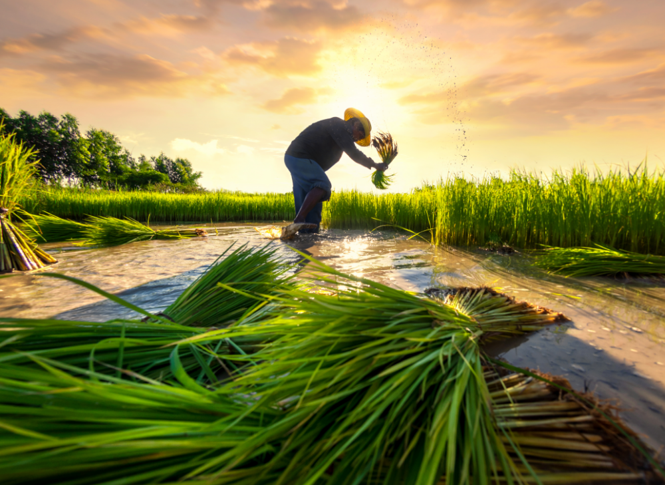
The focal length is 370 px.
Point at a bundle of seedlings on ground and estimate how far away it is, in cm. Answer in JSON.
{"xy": [232, 287], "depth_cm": 113.7}
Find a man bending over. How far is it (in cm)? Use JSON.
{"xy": [321, 160], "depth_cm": 328.1}
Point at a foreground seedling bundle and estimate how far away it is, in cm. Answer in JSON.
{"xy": [100, 230], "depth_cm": 251.4}
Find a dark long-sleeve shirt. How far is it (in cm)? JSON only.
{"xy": [328, 144], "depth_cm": 320.7}
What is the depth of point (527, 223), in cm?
227.9
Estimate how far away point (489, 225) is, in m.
2.406
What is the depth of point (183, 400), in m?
0.787
